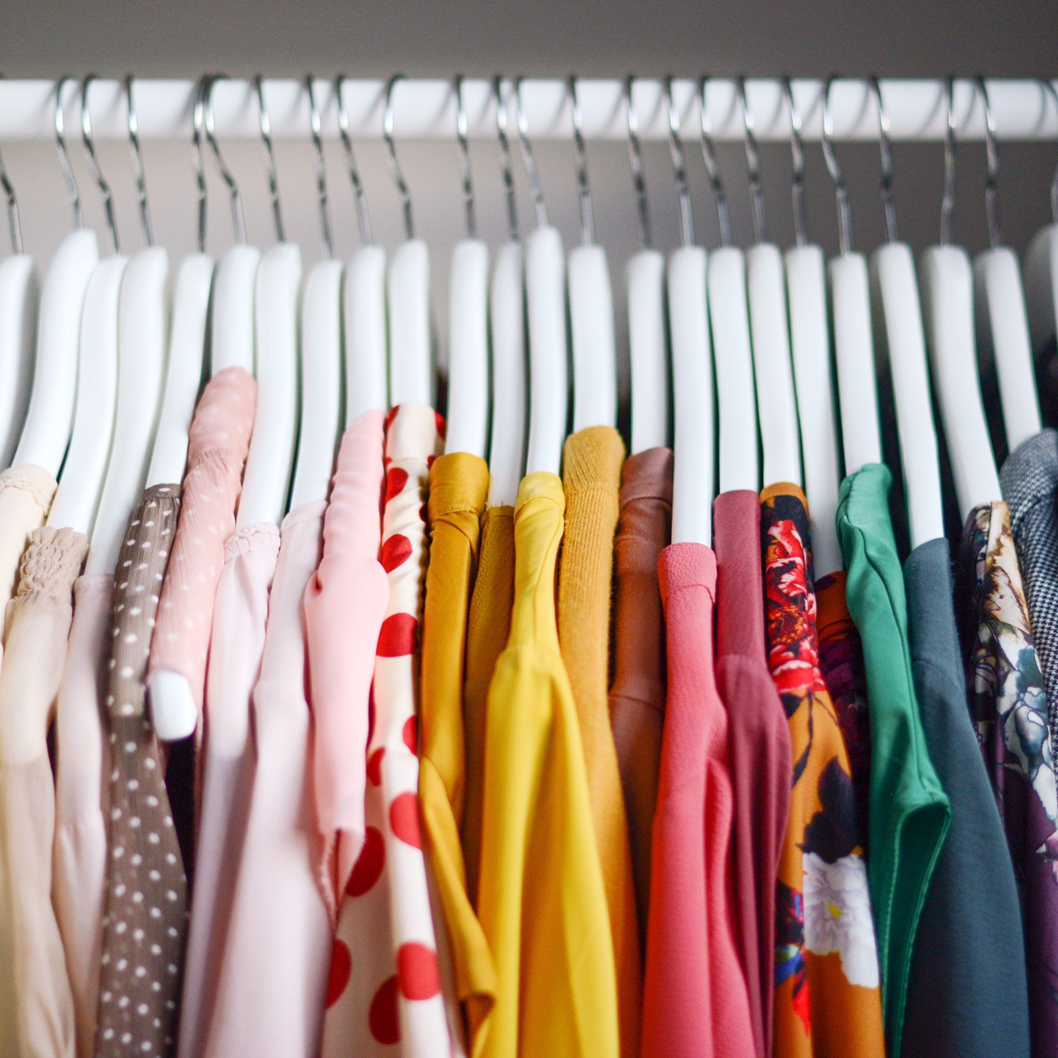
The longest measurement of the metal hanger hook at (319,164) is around 0.072 m.
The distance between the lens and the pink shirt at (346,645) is 0.396 m.
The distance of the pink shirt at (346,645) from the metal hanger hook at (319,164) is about 0.224 m.
